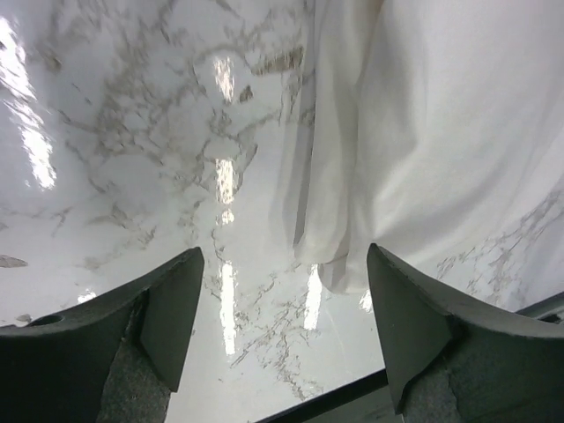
> Where along the depth axis is the surface at [390, 379], counting from the camera? In centimeters, please. Answer in a sentence.
From the lens, the surface at [390, 379] is about 11.7 cm away.
> what is the distance from camera to the surface at [263, 44] minus the distance to the surface at [108, 38]
In centimeters, please. Answer in a sentence.
The range offset of the surface at [263, 44] beyond the surface at [108, 38] is 2.4 cm.
> From where the camera is, is the surface at [92, 409] the more distant one compared to the surface at [87, 113]? Write 1 for yes and 0 for no.
0
